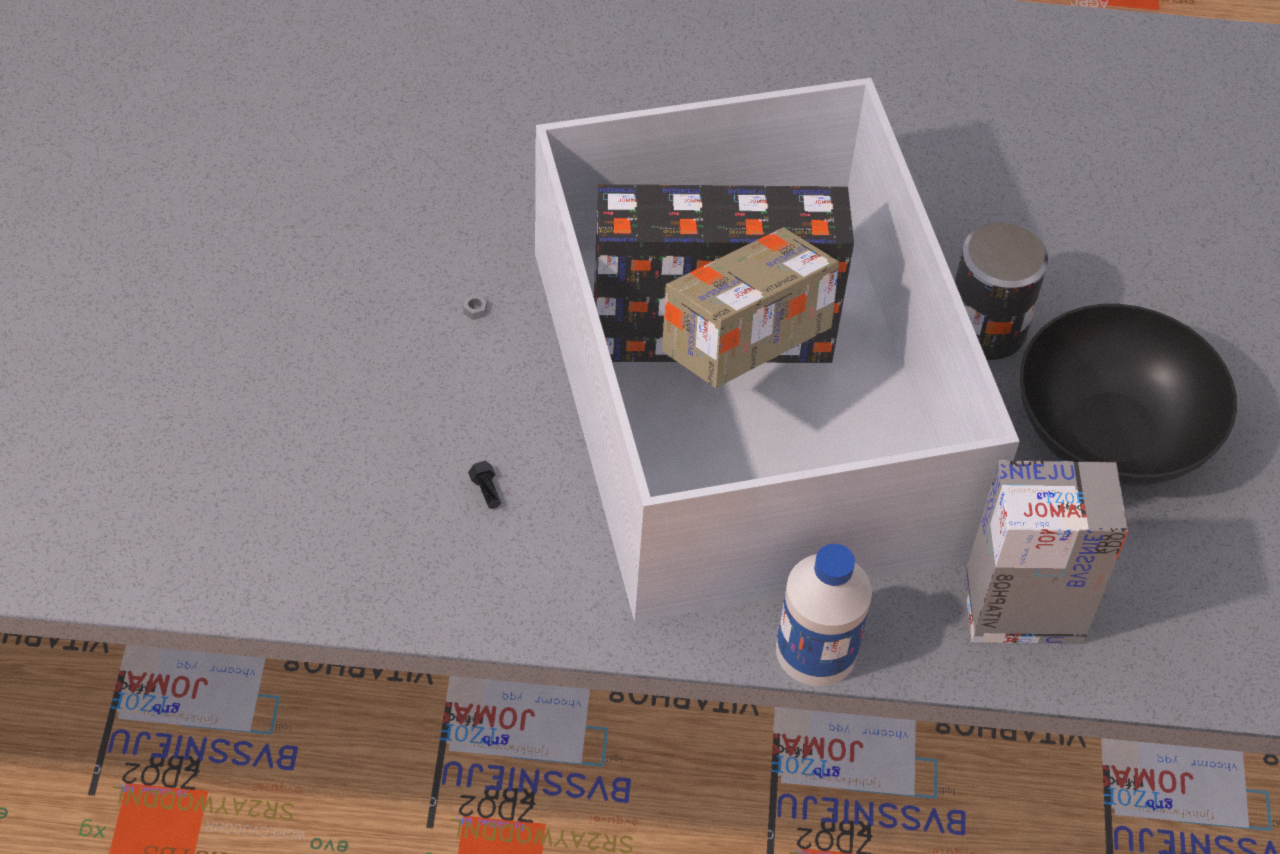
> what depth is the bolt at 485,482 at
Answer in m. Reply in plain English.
Maybe 1.87 m.
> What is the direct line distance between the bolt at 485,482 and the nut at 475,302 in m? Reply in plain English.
Close to 0.20 m.
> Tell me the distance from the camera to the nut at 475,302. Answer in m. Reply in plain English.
It's about 2.00 m away.
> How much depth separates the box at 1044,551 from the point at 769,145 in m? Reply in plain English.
Around 0.28 m, I think.
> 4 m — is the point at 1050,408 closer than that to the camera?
yes
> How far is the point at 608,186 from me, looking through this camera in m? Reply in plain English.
Maybe 1.87 m.
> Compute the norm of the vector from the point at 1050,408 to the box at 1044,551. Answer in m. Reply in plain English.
The distance is about 0.27 m.
